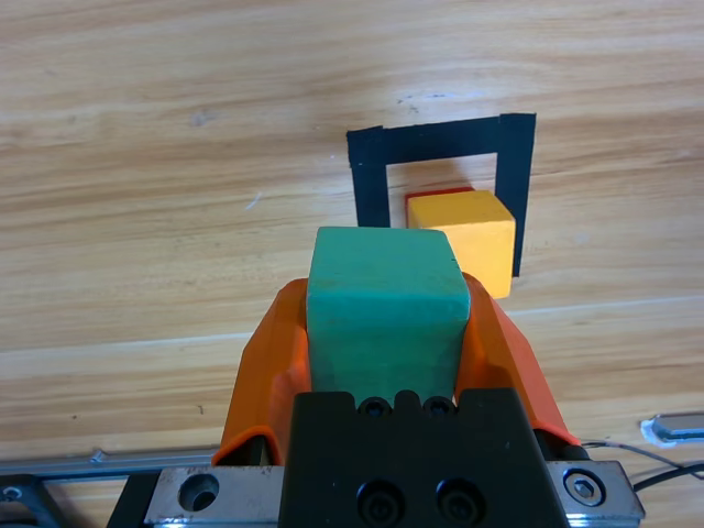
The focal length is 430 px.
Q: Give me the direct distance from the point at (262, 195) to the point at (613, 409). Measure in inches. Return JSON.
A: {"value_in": 12.4}
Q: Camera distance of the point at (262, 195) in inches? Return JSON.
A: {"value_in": 10.0}
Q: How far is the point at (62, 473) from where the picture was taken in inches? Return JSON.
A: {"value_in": 14.0}
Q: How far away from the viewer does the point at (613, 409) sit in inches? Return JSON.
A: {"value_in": 13.4}
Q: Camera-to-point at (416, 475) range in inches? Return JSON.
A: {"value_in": 2.4}
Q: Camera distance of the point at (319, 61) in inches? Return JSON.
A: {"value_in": 8.7}
